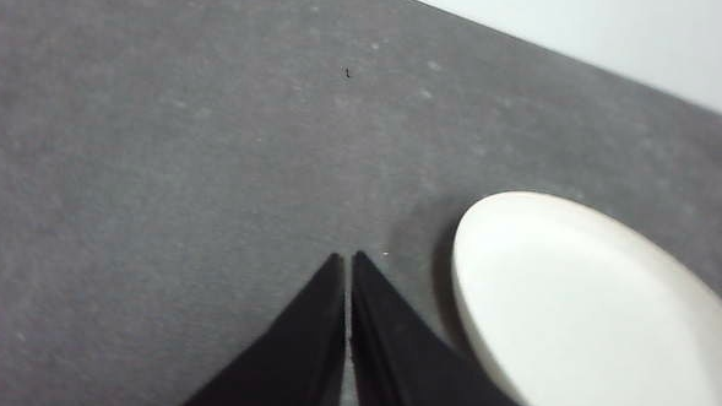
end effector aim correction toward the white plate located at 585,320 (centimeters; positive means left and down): [-13, 14]
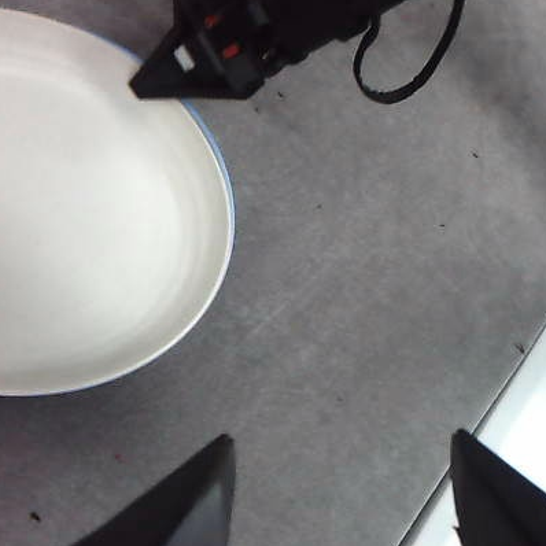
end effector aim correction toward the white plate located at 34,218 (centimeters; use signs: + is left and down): [15, 0]
